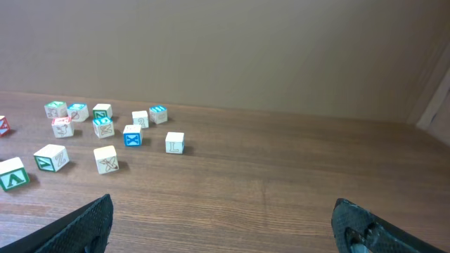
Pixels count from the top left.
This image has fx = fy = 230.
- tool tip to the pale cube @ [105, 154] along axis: 23.1 centimetres
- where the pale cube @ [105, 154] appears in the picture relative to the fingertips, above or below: above
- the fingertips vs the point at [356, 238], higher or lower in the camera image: higher
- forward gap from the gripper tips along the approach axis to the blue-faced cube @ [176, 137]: 30.1 centimetres
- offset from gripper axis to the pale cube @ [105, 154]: left 18.5 centimetres, down 11.8 centimetres
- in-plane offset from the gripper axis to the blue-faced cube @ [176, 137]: left 8.8 centimetres, down 12.3 centimetres
